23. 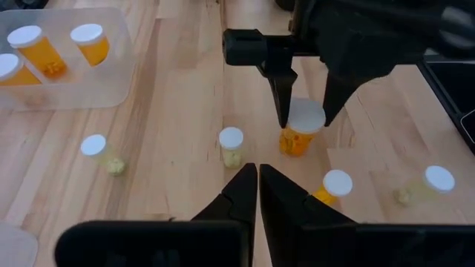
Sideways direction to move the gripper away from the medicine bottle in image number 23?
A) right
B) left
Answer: A
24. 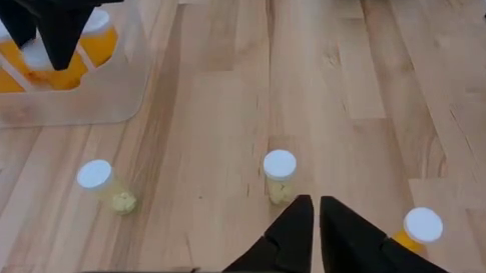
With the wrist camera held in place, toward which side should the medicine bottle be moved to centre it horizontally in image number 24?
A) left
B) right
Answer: B
